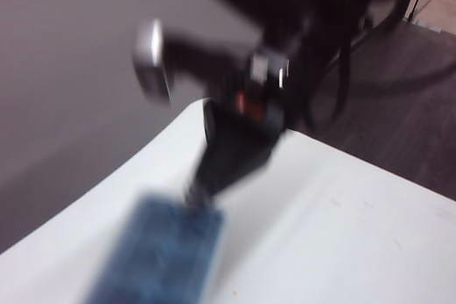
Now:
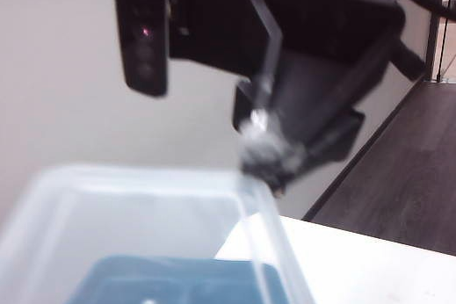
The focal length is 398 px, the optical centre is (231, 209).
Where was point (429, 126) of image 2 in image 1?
[389, 63]
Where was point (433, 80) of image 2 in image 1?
[405, 18]
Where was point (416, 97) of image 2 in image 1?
[386, 32]
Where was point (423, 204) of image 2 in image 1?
[364, 138]
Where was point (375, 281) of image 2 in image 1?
[320, 185]
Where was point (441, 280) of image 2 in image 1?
[381, 195]
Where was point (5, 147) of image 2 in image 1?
out of view
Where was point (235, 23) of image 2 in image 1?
moved
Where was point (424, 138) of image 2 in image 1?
[382, 75]
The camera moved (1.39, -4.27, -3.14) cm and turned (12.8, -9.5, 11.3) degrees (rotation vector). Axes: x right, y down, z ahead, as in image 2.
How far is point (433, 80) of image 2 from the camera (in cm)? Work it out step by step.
In image 1: (405, 18)
Lens distortion: small
Corrected for the turn = (405, 18) rotated by (-12.8, 9.5, -11.3) degrees = (437, 72)
Disparity in y = 72 − 80 = -8 px, too small to triangulate
Depth ≈ 321.6 cm
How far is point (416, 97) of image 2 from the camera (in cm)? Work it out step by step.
In image 1: (386, 32)
Lens distortion: small
Corrected for the turn = (386, 32) rotated by (-12.8, 9.5, -11.3) degrees = (421, 89)
Disparity in y = 89 − 97 = -8 px, too small to triangulate
Depth ≈ 287.6 cm
